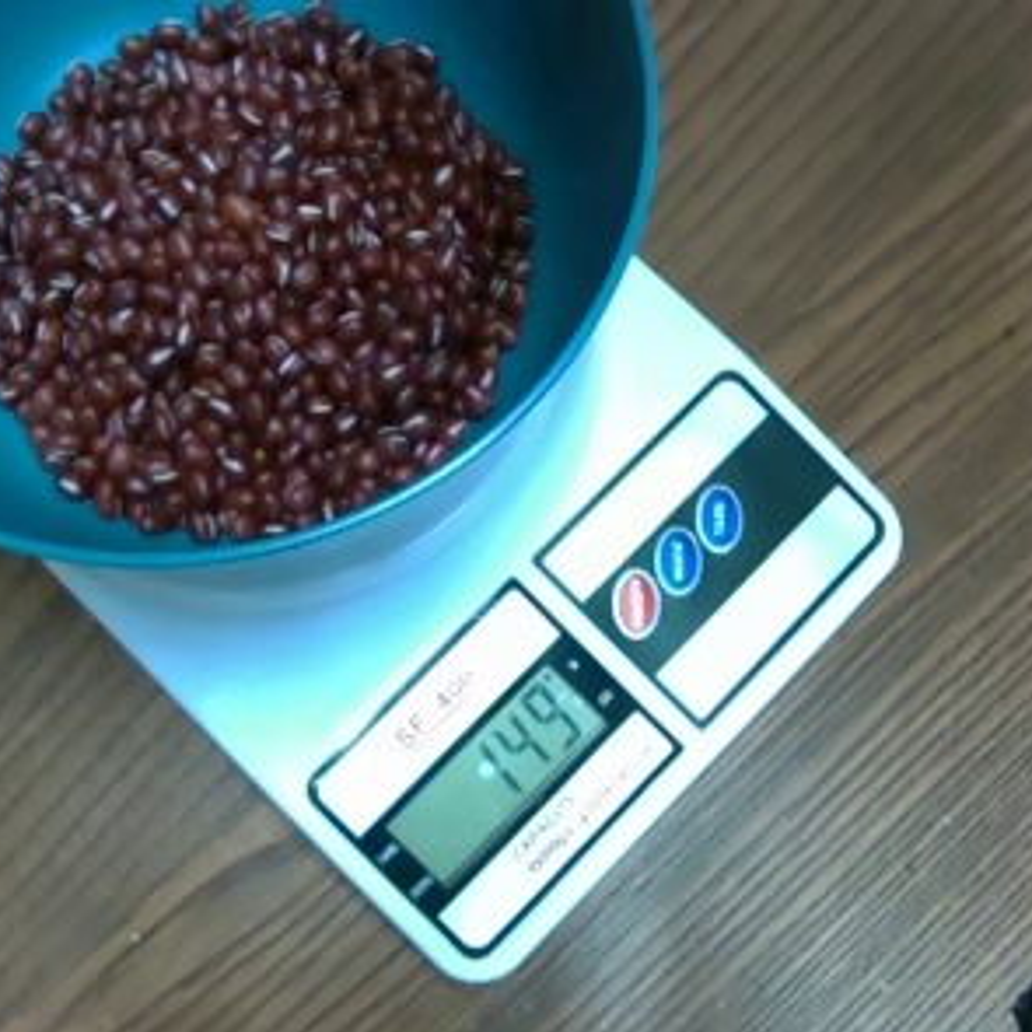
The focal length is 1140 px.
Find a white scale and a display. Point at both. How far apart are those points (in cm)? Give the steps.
White scale: pixel (470, 676), depth ≈ 25.8 cm
Display: pixel (526, 746), depth ≈ 25.9 cm
Gap in the image plane ≈ 2.0 cm
Depth gap = 25.9 - 25.8 = 0.1 cm
Distance = sqrt(gap in the image plane^2 + depth gap^2) = sqrt(2.0^2 + 0.1^2) = 2.0 cm
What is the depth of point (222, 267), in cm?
23.5
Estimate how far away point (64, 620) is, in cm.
28.1
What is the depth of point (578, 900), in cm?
25.7
